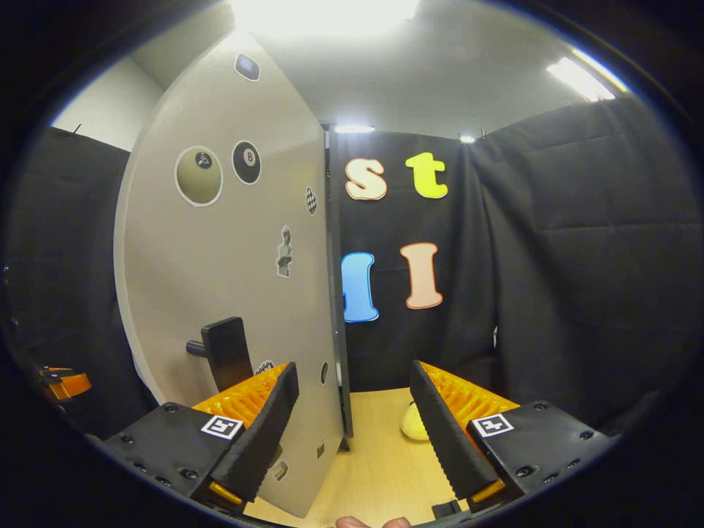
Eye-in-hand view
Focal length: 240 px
How far away does point [504, 139] sit from the point where this was shot (centimetres)?
~80cm.

depth of point [458, 401]
Use centimetres.
~9cm.

Is point [326, 241] further away from the camera than point [375, 380]? True or false?
False.

Could you estimate how far point [479, 207] is from the camera (centimetres)?
~97cm.

Let me know the depth of point [400, 276]. Use centimetres.
~96cm.

What is the distance between the camera and point [543, 208] (centimetres)?
~66cm.

Measure the straight-line distance from point [479, 207] to point [504, 139]. Use centimetres.
~43cm.

